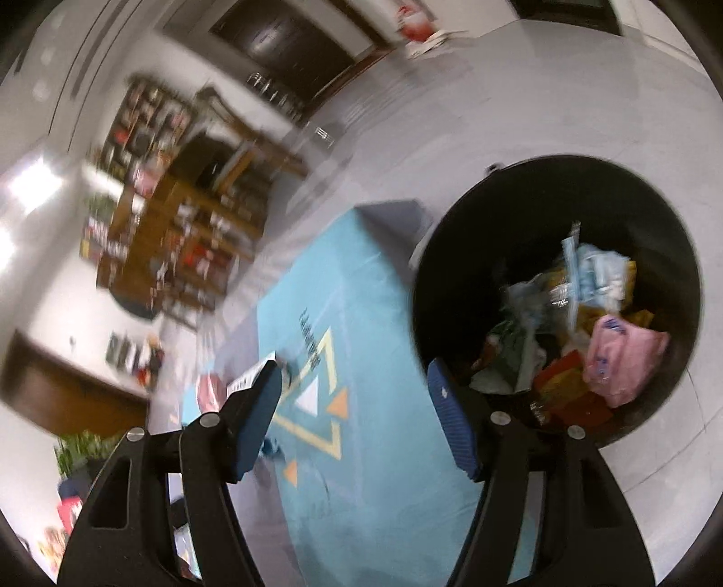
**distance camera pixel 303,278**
About 40.5 cm

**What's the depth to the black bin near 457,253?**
About 23.2 cm

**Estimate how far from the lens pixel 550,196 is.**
About 18.6 cm

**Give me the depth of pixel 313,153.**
About 174.9 cm

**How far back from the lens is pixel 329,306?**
About 33.6 cm

